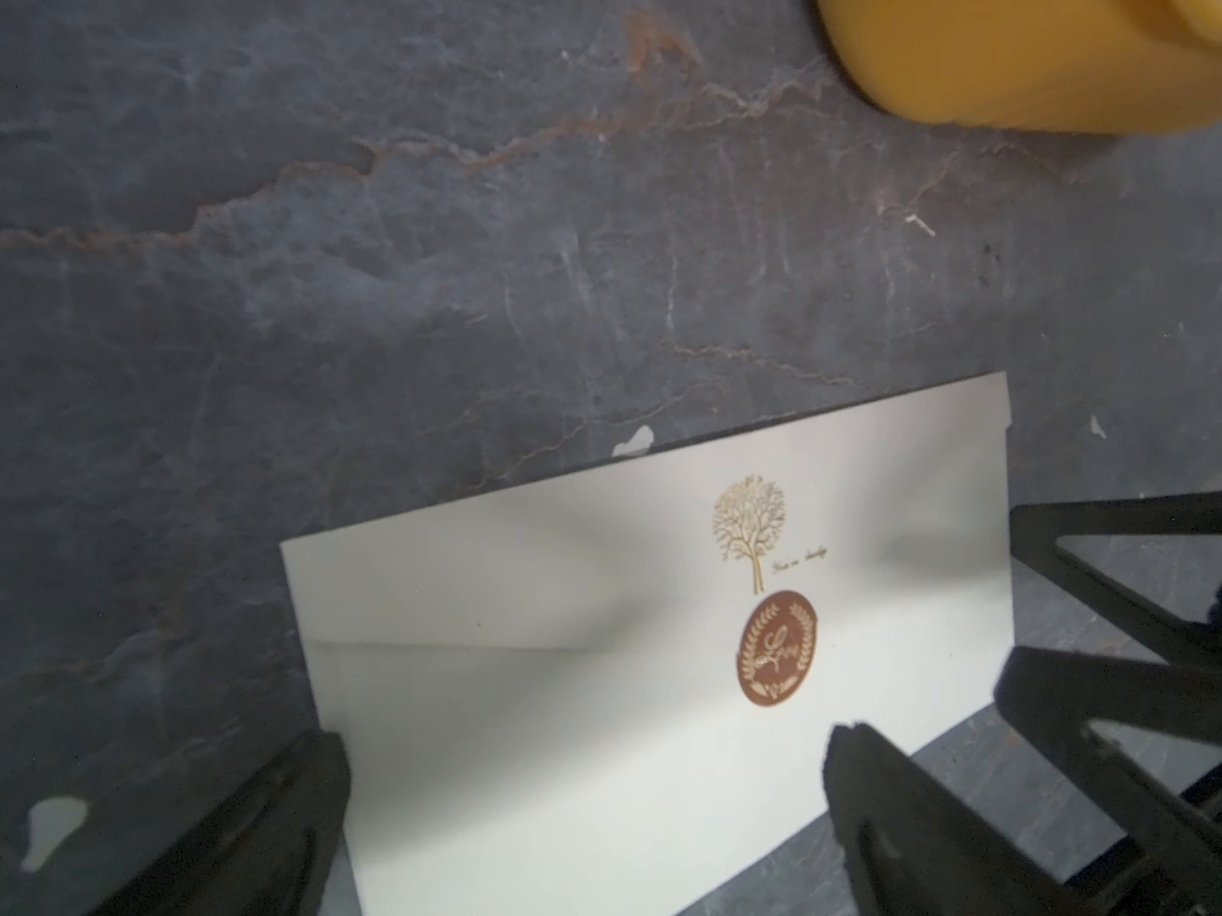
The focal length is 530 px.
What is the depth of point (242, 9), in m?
0.080
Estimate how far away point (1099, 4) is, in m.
0.098
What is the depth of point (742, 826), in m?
0.140
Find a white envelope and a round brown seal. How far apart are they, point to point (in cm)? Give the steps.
White envelope: pixel (523, 626), depth: about 10.8 cm
Round brown seal: pixel (779, 636), depth: about 14.0 cm
Offset across the image: about 6.5 cm
Depth offset = 14.0 - 10.8 = 3.2 cm
Distance = sqrt(offset across the image^2 + depth offset^2) = sqrt(6.5^2 + 3.2^2) = 7.2 cm
